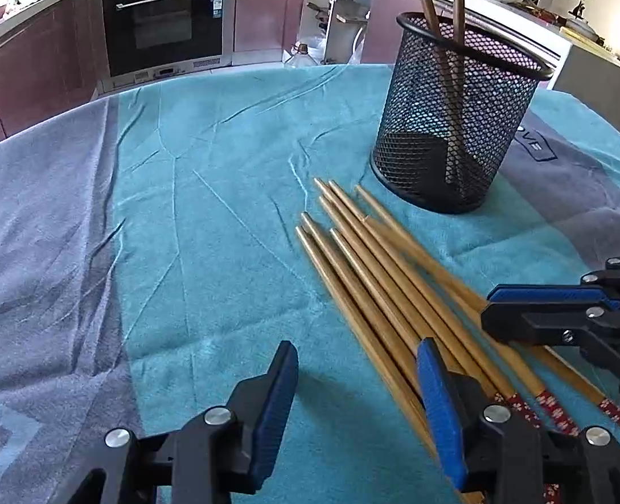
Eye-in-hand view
How far is the spot at [356, 501] from me, looking through this camera? I need it in centimeters.
About 9.6 cm.
Let me know the depth of the built-in oven at [165, 17]. I need it in centimeters.
About 167.0 cm.
Length of the straight line joining the built-in oven at [165, 17] and the spot at [356, 501]? I need it in centimeters.
About 238.3 cm.
Which one is farther, camera-wise: the cloth at [182, 245] or the spot at [121, 46]?
The spot at [121, 46].
So which is further, the spot at [102, 383] or the spot at [235, 0]?
The spot at [235, 0].
Is the spot at [199, 373] more than 20 cm from where the picture was taken? Answer yes or no.
No.
Give me the range from the camera to the spot at [81, 153]. I need it in centimeters.
About 20.2 cm.
